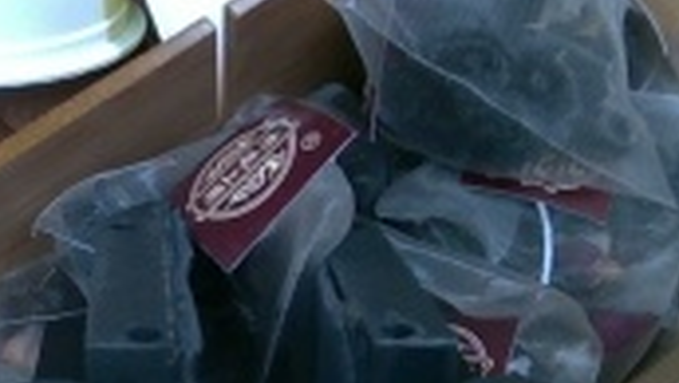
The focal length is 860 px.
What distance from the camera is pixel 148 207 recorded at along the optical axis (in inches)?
3.80

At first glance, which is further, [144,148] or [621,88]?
[621,88]

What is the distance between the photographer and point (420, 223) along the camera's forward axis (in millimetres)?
125

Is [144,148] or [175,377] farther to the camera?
[144,148]

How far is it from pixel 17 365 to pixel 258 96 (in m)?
0.053

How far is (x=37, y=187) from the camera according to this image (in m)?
0.108

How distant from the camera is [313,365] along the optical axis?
0.085m

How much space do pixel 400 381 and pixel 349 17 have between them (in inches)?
2.00

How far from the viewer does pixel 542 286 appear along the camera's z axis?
119 mm

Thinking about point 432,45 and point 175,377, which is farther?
point 432,45

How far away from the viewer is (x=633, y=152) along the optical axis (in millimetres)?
127

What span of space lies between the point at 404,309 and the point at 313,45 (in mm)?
57

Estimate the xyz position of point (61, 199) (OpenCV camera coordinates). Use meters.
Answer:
(-0.036, 0.001, 0.107)

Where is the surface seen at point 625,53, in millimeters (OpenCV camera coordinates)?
(38, -19, 129)

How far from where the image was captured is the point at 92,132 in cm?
10.9

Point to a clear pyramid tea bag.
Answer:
(250, 270)

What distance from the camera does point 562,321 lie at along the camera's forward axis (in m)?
0.116

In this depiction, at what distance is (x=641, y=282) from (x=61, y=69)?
8.7cm
